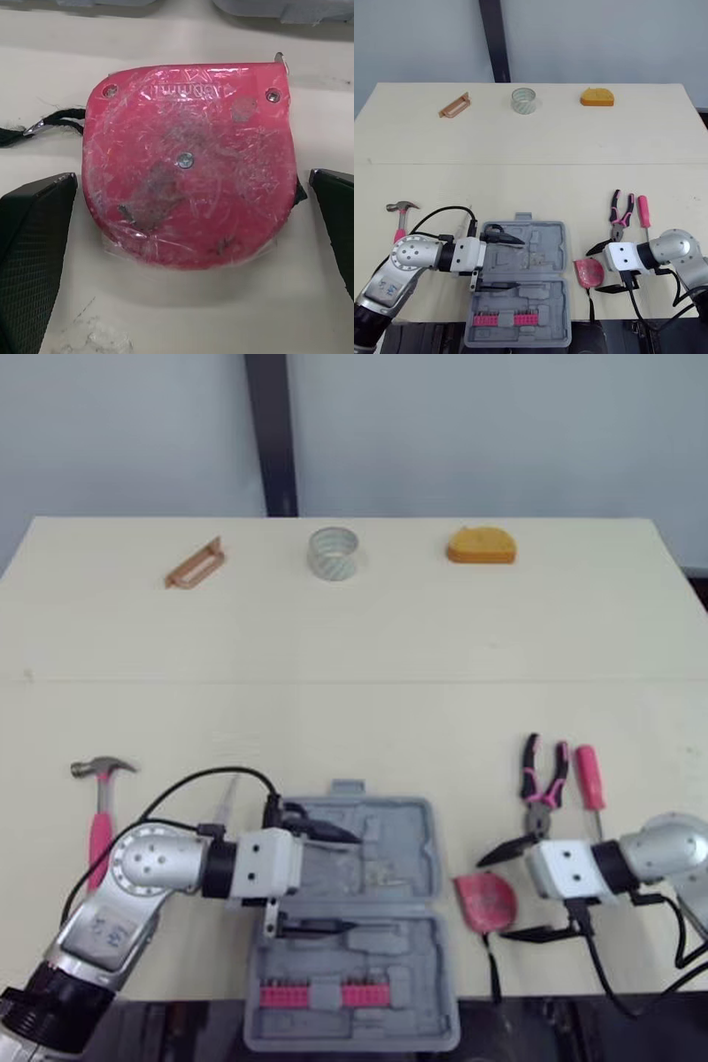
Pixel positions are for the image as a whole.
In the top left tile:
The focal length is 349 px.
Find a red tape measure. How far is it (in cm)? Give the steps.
Position in the image: (190, 174)
Opposite edges: (81, 171), (295, 163)
Apparent size = sqrt((295 - 81)^2 + (171 - 163)^2) = 214 px
True size: about 5.4 cm
Depth = focal length * true size / apparent size = 349 * 5.4 / 214 = 8.8 cm
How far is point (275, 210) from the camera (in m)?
0.082
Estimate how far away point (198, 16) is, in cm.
11.8
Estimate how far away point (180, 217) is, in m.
0.083
